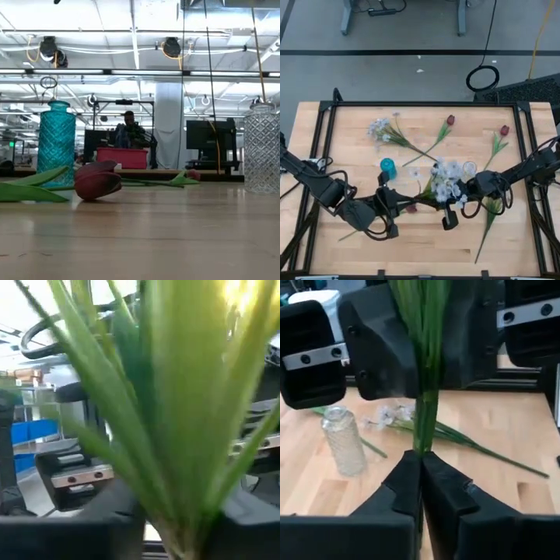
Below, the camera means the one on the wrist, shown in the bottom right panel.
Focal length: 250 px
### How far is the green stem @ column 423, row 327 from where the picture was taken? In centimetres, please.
About 10.1 cm.

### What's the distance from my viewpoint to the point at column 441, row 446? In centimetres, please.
About 49.0 cm.

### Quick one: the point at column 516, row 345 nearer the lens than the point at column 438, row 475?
No.

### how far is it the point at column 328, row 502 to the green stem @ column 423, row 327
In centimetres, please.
About 38.1 cm.

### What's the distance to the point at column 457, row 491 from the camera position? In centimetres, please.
About 7.0 cm.

